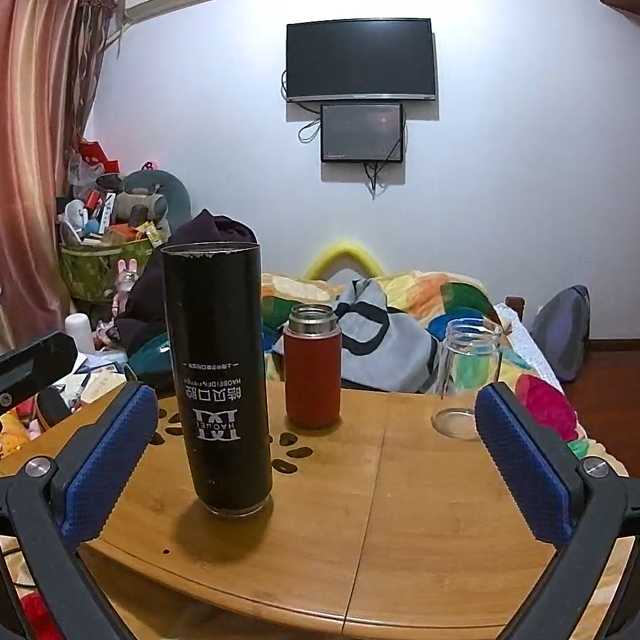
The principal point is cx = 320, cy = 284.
Tell me the coordinates of the red bottle in the camera's frame of reference, where the axes are x right, y down, z forward, in centimeters.
=> (0.0, 5.3, 37.1)
Give the tall black cup's coordinates in the camera frame, in centimeters, with axes x right, y down, z forward.
=> (-5.7, 0.1, 20.6)
